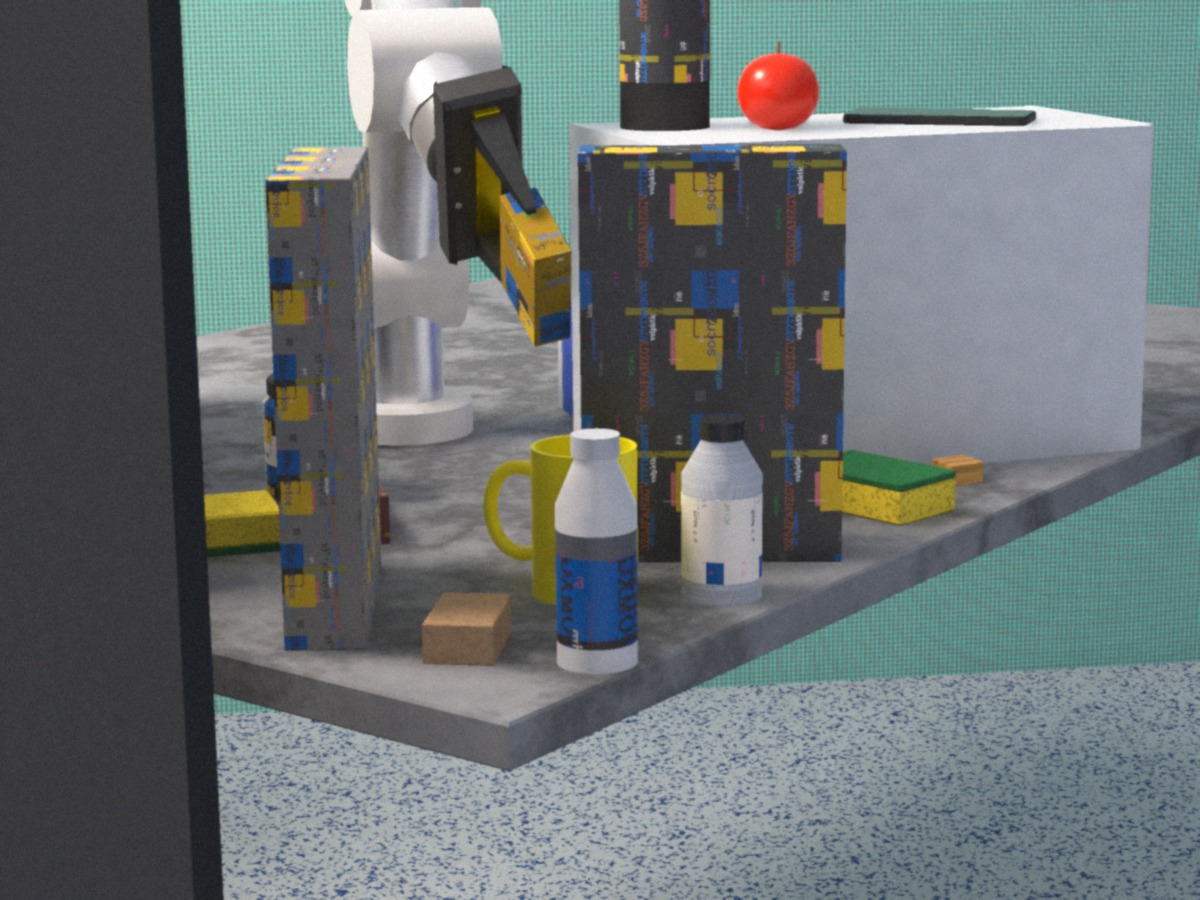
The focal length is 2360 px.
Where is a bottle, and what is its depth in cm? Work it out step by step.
Pixel: (721, 517)
Opposite edges: (721, 414), (721, 605)
Span in pixels = 605 - 414 = 191 px
Real span ≈ 12.8 cm
Distance = focal length * real span / span in pixels = 2360 * 12.8 / 191 = 158.2 cm
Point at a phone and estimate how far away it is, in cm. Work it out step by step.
Pixel: (940, 116)
Opposite edges: (843, 115), (1035, 118)
Span in pixels = sqrt((1035 - 843)^2 + (118 - 115)^2) = 192 px
Real span ≈ 16.1 cm
Distance = focal length * real span / span in pixels = 2360 * 16.1 / 192 = 197.9 cm
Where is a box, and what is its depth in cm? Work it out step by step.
Pixel: (719, 324)
Opposite edges: (580, 353), (843, 353)
Span in pixels = 843 - 580 = 263 px
Real span ≈ 18.4 cm
Distance = focal length * real span / span in pixels = 2360 * 18.4 / 263 = 165.1 cm
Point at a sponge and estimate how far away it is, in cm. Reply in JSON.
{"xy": [895, 488], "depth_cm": 178.4}
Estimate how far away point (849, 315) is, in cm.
192.3
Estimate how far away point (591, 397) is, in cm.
166.9
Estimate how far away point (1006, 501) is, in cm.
186.0
